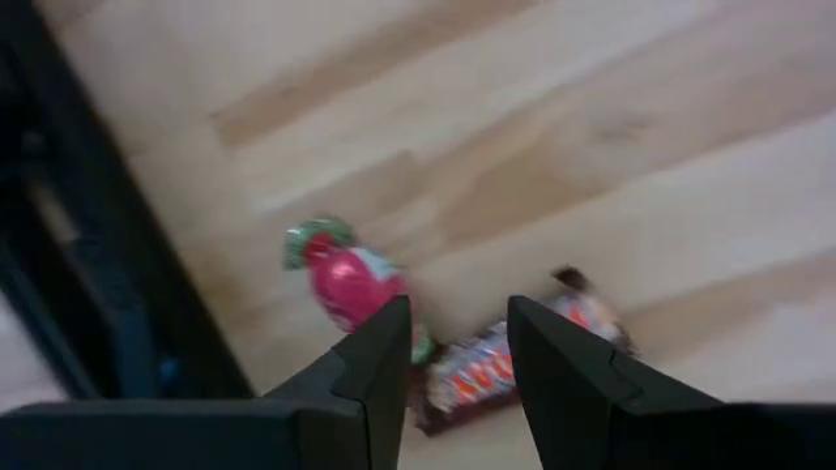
[request] If you subtract the horizontal image position of the pink wrapped sweet at column 348, row 282 from that of the small bar at column 483, row 372, measured from the left edge, is the result positive?
[1] no [2] yes
[reply] [2] yes
[request] From the camera's viewpoint, on which side of the small bar at column 483, row 372 is the pink wrapped sweet at column 348, row 282 not located: left or right?
[1] right [2] left
[reply] [1] right
[request] If the photo were rotated 90 degrees clockwise, which would be further right: the small bar at column 483, row 372 or the pink wrapped sweet at column 348, row 282?
[1] the pink wrapped sweet [2] the small bar
[reply] [1] the pink wrapped sweet
